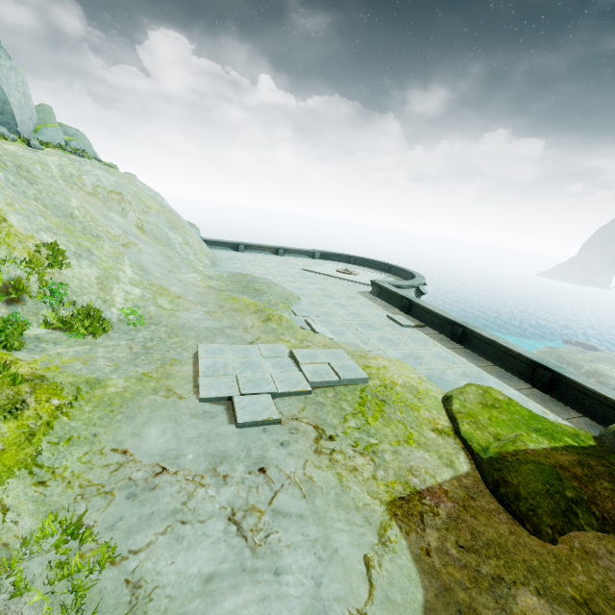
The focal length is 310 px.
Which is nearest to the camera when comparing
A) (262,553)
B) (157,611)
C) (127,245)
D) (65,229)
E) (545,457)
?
(157,611)

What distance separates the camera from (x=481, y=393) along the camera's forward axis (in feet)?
24.9

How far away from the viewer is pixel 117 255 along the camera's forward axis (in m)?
11.6

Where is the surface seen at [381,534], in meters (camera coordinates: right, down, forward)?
(0.97, 3.01, 4.07)

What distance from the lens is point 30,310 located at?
7535 mm

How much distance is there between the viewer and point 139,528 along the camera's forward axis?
3.83 meters

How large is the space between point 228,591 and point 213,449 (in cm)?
208

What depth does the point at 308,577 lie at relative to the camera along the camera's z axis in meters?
3.48

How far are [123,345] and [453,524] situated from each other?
303 inches

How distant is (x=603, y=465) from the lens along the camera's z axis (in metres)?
5.62

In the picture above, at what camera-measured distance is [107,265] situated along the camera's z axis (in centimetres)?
1043

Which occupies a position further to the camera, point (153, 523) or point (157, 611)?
point (153, 523)

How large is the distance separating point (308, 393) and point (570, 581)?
4.70 m

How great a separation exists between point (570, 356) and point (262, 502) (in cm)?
5446

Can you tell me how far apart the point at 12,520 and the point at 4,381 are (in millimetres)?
2276

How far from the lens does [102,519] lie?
3.87 meters

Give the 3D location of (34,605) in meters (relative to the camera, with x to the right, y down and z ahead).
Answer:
(-2.57, 2.80, 2.89)

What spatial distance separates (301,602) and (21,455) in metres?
4.02

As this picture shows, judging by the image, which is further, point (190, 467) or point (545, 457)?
point (545, 457)

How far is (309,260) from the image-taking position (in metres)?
29.0

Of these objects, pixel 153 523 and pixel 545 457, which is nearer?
pixel 153 523

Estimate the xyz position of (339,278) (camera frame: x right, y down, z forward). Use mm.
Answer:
(2405, -2189, 22969)

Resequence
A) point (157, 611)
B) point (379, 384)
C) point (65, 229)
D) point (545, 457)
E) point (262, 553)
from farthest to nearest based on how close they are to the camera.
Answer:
point (65, 229) → point (379, 384) → point (545, 457) → point (262, 553) → point (157, 611)
